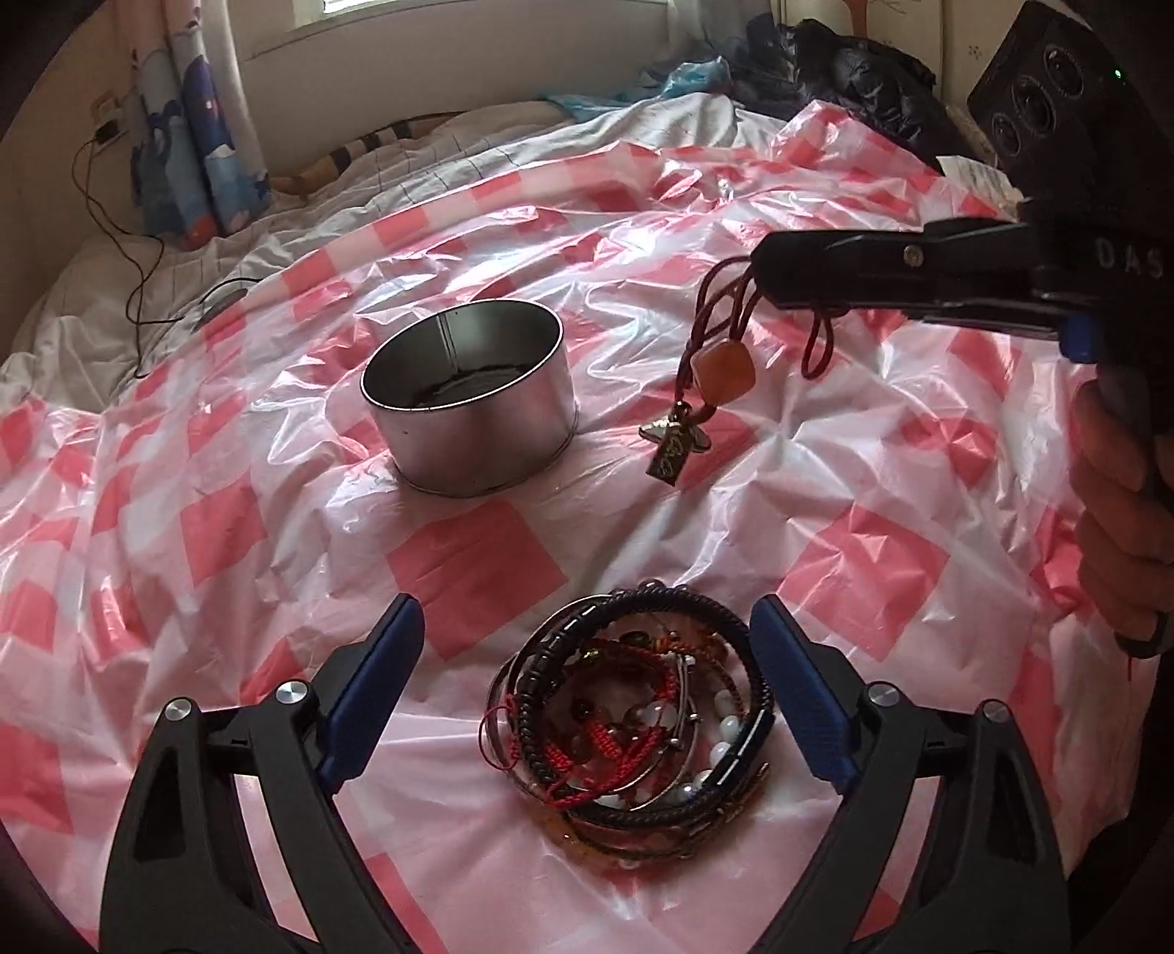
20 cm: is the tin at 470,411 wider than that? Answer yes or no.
no
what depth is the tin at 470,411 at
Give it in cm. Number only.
17.0
